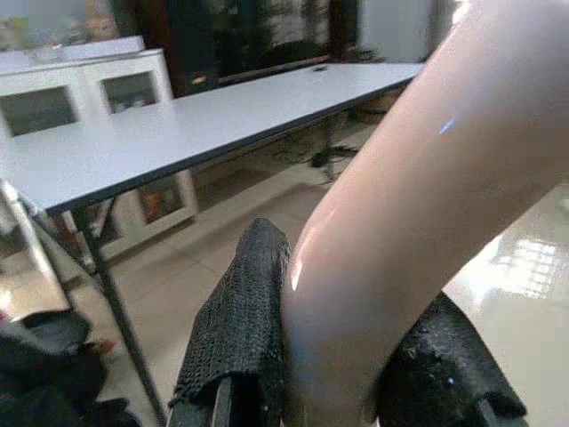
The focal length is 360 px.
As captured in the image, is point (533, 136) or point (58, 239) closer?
point (533, 136)

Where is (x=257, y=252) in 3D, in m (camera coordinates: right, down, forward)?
(-0.006, 0.009, 0.077)

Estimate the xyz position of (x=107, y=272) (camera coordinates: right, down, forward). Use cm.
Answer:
(-33.4, 11.9, 67.6)

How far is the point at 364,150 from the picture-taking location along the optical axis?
6.3 cm

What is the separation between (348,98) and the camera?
3.360 feet

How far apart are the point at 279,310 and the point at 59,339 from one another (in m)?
1.094

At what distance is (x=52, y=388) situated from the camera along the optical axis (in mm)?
819

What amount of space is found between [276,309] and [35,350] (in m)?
1.012

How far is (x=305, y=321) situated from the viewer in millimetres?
61

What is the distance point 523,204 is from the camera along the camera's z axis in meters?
0.064

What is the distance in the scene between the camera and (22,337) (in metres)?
0.854

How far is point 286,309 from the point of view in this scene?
63mm

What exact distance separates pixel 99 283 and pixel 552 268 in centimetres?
133.3

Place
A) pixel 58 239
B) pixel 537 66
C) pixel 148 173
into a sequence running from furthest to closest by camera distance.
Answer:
pixel 58 239 → pixel 148 173 → pixel 537 66

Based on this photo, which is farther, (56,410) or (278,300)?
(56,410)

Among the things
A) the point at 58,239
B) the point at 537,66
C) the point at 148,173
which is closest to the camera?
the point at 537,66

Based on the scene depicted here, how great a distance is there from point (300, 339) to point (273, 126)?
2.585 ft

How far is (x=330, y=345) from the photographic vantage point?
6.0 centimetres

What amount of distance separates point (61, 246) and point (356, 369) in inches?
37.65

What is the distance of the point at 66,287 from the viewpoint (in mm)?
1113

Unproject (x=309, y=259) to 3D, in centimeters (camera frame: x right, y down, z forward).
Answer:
(0.4, 0.8, 6.1)

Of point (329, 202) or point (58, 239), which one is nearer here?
point (329, 202)
